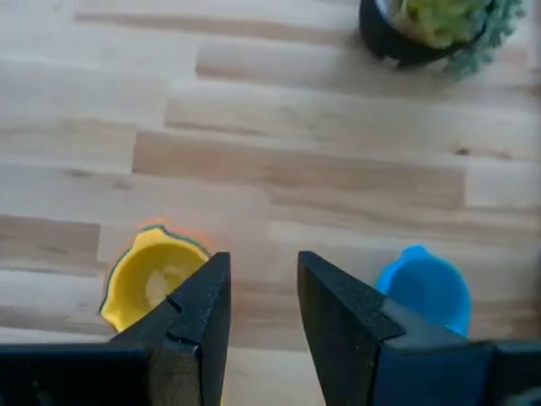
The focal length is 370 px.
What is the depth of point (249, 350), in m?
0.292
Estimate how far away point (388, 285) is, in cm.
27.4
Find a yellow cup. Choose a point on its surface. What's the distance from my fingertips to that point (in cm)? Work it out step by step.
Where the fingertips would meet: pixel (269, 266), depth ≈ 10.9 cm
Yellow cup: pixel (165, 255), depth ≈ 24.6 cm
Ahead = object depth - fingertip depth = 24.6 - 10.9 = 13.7 cm
Right of the fingertips ≈ -5.7 cm
Down from the fingertips ≈ 1.6 cm
Total distance = √(ahead² + right² + down²) = √(13.7² + (-5.7)² + 1.6²) = 14.9 cm
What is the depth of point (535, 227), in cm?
31.6
